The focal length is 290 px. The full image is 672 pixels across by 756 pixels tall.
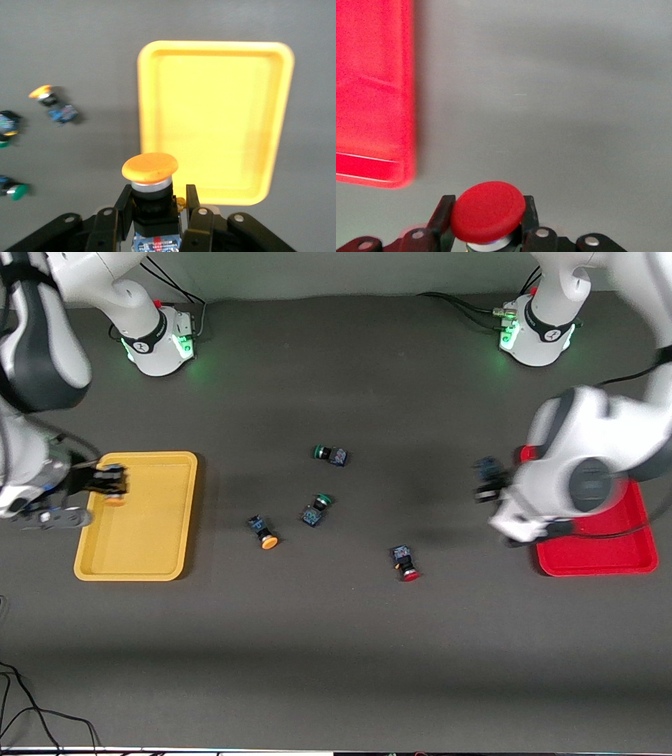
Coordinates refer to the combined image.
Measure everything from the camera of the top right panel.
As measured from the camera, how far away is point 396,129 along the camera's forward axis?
0.366m

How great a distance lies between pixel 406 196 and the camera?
0.434 meters

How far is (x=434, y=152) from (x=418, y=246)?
0.281 m

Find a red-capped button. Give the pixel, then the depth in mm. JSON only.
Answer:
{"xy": [487, 210], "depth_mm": 134}

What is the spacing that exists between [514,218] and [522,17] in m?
0.218

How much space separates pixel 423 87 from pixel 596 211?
11.83 inches

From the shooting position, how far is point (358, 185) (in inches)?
16.91

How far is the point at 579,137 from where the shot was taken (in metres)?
0.357

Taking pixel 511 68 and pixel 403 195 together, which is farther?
pixel 403 195

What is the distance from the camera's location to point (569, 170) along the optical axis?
38.6cm

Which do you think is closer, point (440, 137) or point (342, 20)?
point (342, 20)

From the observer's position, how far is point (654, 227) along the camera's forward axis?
17.03 inches

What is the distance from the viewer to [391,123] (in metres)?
0.362

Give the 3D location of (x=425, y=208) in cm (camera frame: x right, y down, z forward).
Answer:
(-12.1, 12.6, 44.5)

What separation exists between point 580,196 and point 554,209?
0.147 feet

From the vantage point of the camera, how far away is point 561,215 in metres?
0.432

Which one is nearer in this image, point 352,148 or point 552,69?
point 552,69

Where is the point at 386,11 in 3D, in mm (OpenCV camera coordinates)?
(-121, -118, 289)
